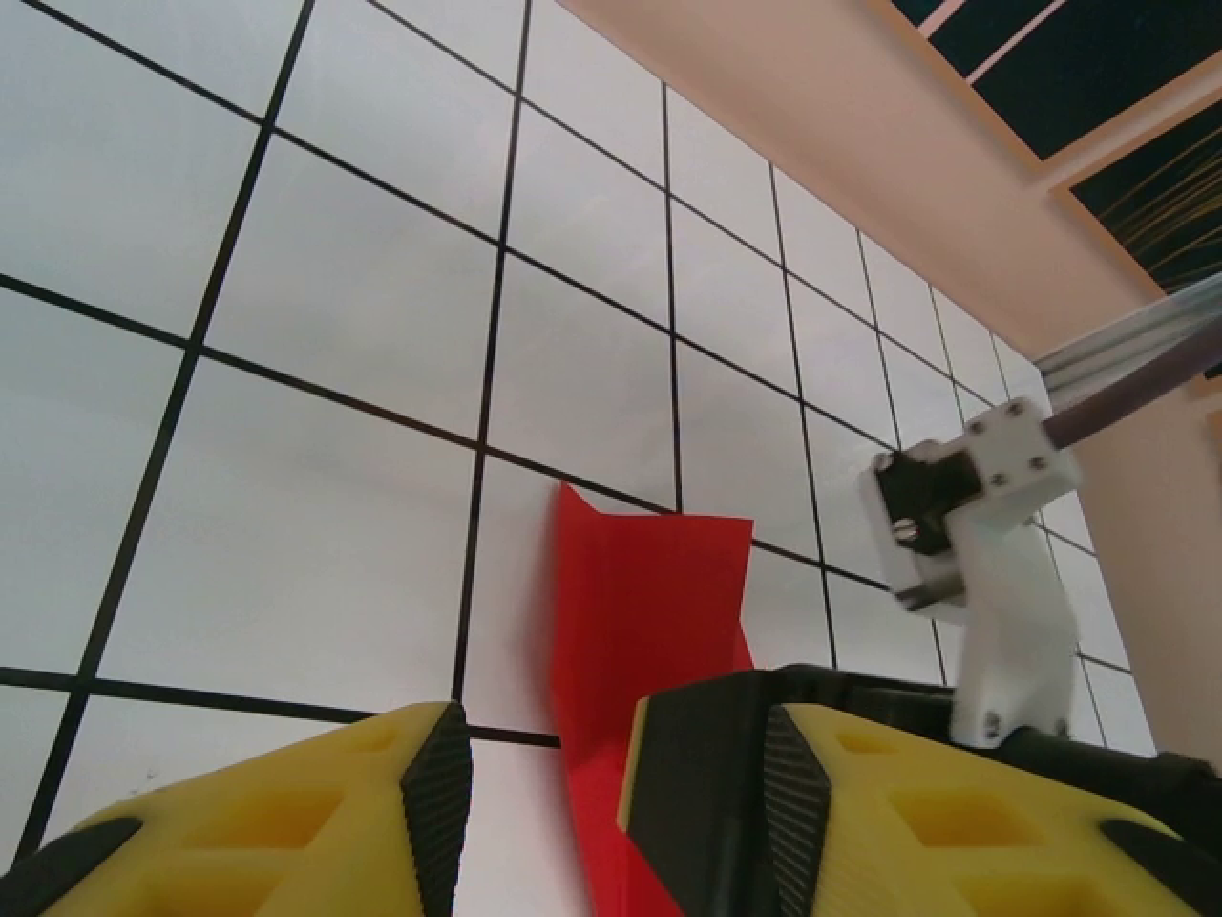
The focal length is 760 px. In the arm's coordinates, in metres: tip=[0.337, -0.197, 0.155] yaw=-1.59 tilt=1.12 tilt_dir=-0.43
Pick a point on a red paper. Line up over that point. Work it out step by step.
Red paper: pixel (646, 583)
Where the gripper would land: (254, 812)
Offset right in the image ≈ 0.117 m
Offset up in the image ≈ 0.083 m
Image right, in the arm's axes = (cos(yaw), sin(yaw)) = (cos(-1.59), sin(-1.59)) = (-0.019, -1.000)
Image up, in the arm's axes = (-sin(yaw), cos(yaw)) = (1.000, -0.019)
Move = offset right * image right + offset up * image up = 0.117 * (-0.019, -1.000) + 0.083 * (1.000, -0.019) = (0.081, -0.119) m
Goal = tip + move = (0.337, -0.197) + (0.081, -0.119) = (0.418, -0.316) m
Distance to move = sqrt(0.081^2 + (-0.119)^2) = 0.144 m
Lined up already (within 0.02 m)? 0.144 >= 0.02, so no
